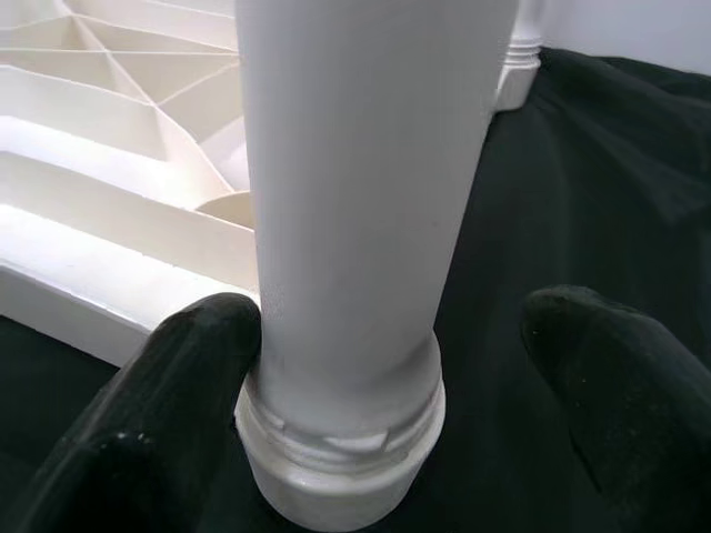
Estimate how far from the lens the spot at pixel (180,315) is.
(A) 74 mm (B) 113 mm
(A)
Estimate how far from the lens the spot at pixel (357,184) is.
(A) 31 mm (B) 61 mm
(B)
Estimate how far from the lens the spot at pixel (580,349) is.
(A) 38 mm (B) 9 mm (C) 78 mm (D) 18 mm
(C)
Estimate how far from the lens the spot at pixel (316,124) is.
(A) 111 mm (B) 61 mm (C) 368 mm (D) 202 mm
(B)
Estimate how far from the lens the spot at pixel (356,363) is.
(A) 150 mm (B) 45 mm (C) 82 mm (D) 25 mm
(C)
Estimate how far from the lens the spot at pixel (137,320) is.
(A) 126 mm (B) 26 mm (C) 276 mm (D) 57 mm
(A)
